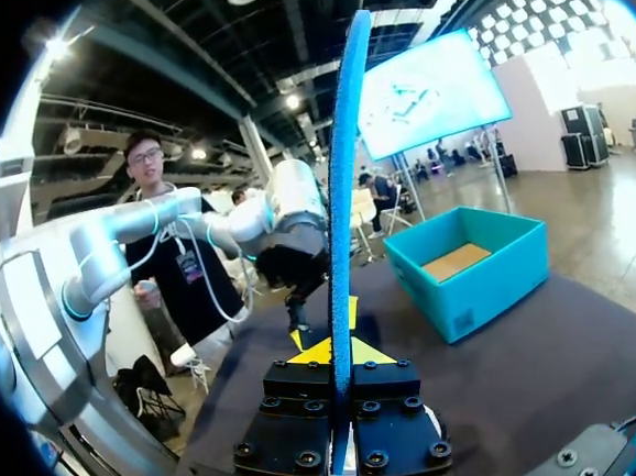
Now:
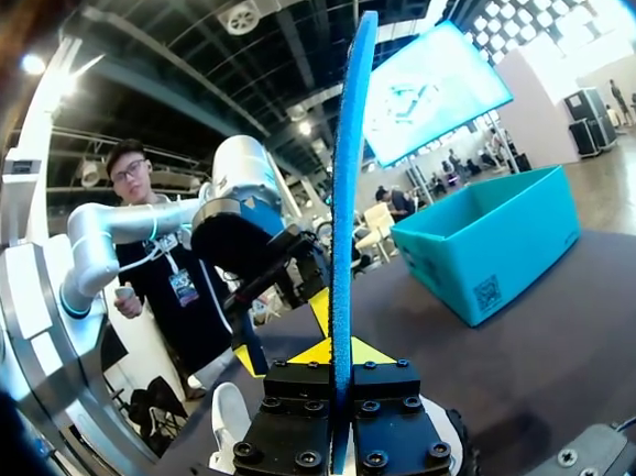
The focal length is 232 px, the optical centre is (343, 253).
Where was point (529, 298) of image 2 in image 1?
[494, 327]
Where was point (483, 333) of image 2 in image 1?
[458, 351]
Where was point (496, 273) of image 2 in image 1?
[473, 306]
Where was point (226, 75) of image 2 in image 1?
[219, 43]
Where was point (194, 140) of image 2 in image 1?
[179, 106]
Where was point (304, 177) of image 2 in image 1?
[286, 149]
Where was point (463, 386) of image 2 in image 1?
[440, 389]
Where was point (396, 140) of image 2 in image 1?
[390, 137]
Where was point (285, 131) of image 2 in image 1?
[272, 103]
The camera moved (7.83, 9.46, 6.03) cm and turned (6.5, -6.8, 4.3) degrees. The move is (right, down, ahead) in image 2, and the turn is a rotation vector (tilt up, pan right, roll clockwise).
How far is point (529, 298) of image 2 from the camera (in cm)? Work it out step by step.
In image 1: (494, 327)
Lens distortion: too large to triangulate
Depth by eye ≈ 25.4 cm
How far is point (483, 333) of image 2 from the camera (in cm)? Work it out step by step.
In image 1: (458, 351)
Lens distortion: too large to triangulate
Depth by eye ≈ 26.3 cm
